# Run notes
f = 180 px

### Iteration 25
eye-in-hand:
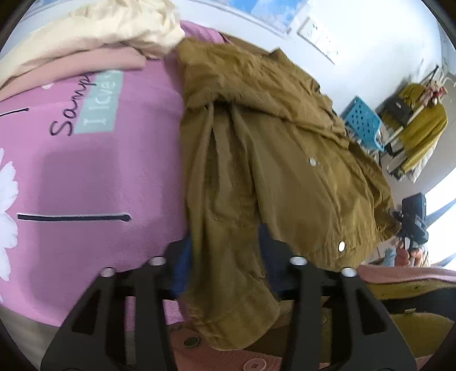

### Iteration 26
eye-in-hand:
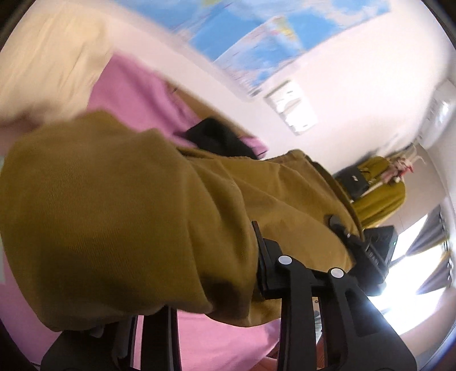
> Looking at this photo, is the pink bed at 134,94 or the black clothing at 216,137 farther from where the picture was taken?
the black clothing
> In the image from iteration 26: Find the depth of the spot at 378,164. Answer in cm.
about 91 cm
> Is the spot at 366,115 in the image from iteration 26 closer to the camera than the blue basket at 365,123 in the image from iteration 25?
yes
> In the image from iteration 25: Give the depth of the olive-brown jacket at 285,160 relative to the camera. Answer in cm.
about 19 cm
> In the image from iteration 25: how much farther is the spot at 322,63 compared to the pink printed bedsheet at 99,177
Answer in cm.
about 38 cm
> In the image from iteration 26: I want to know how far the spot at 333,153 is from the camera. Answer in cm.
about 82 cm
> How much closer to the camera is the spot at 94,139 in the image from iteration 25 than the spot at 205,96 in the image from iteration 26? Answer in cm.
27 cm
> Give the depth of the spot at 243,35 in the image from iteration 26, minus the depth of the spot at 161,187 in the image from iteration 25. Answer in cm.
12 cm
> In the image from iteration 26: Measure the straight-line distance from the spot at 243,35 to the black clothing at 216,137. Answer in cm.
about 26 cm
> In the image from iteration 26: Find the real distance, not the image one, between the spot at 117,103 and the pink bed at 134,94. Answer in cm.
about 4 cm
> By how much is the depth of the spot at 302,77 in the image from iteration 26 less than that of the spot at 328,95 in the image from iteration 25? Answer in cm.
28 cm
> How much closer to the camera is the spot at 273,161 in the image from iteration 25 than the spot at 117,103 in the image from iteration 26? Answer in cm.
10 cm
